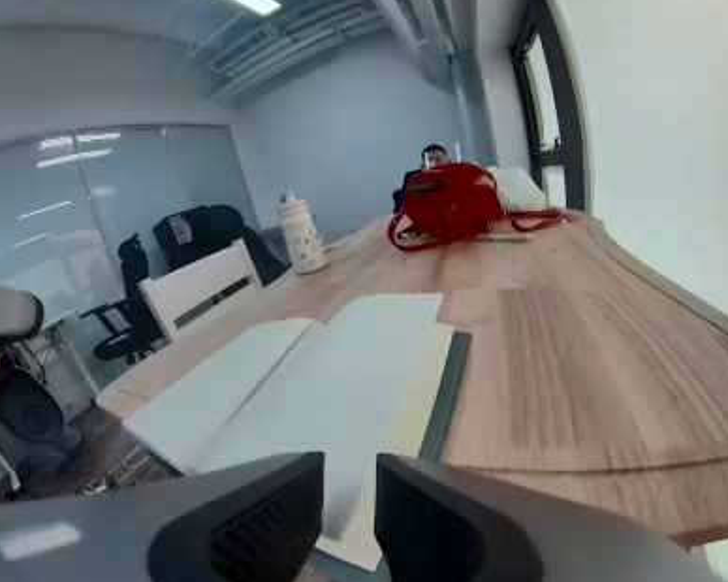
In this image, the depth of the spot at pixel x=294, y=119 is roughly 340.2 centimetres.
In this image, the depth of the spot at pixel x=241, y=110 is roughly 356.8 centimetres.
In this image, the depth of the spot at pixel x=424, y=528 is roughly 6.8 centimetres.
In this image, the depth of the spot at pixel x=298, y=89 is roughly 323.1 centimetres.
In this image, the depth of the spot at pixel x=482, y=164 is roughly 258.4 centimetres.
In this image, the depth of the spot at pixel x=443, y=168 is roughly 54.6 centimetres.
